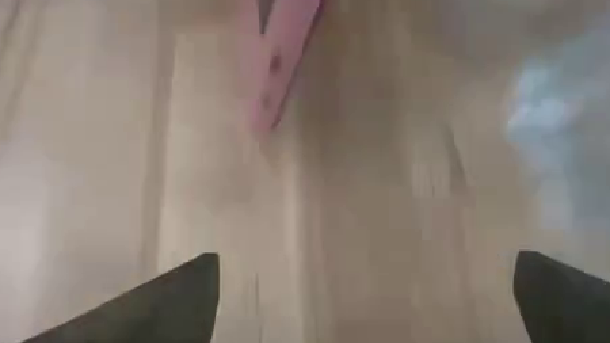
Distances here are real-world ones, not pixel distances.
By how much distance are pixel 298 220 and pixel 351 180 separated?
0.076 ft

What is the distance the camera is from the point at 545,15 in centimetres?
17.1

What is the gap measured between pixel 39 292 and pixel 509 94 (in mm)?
182

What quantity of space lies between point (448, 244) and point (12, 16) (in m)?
0.216

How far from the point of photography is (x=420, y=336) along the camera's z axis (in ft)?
0.431

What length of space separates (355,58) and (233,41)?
5.2 cm

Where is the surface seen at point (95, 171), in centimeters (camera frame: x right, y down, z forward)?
(-8.0, 0.0, 17.1)

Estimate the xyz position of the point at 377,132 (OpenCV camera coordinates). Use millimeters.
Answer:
(27, -14, 161)

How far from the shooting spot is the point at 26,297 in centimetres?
15.4

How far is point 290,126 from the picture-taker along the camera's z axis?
0.547ft

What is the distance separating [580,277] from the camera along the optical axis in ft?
0.281

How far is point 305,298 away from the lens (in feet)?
0.462

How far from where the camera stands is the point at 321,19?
0.610 feet

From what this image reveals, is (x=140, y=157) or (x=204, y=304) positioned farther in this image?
(x=140, y=157)

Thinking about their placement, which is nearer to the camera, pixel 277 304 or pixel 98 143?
pixel 277 304

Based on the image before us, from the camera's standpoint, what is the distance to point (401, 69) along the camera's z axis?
0.558ft

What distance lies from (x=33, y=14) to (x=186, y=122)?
0.101m

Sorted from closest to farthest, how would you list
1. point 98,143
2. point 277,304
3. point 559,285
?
point 559,285
point 277,304
point 98,143

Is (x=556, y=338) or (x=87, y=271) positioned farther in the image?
(x=87, y=271)

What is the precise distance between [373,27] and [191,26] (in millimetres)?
77

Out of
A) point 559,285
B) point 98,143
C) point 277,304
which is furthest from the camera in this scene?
point 98,143

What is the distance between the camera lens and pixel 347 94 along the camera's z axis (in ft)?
0.554

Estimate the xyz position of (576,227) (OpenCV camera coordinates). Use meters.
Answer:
(0.088, 0.018, 0.137)
